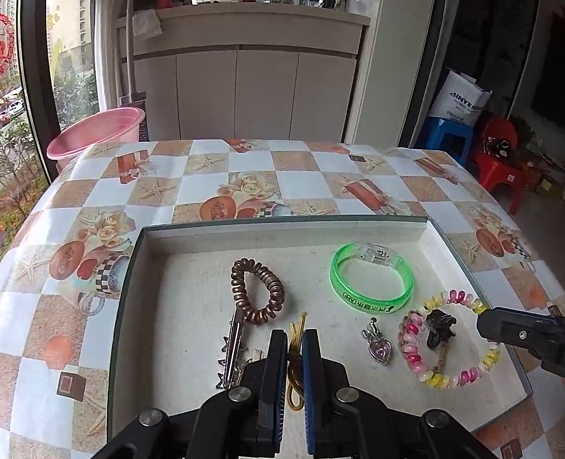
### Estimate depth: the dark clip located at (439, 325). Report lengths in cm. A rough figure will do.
19cm.

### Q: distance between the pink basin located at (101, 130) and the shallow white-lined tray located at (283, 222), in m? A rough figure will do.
1.09m.

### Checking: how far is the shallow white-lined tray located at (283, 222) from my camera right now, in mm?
259mm.

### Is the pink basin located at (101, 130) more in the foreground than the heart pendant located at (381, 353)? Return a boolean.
False

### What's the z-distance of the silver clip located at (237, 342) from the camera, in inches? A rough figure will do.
7in.

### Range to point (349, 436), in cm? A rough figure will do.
6cm.

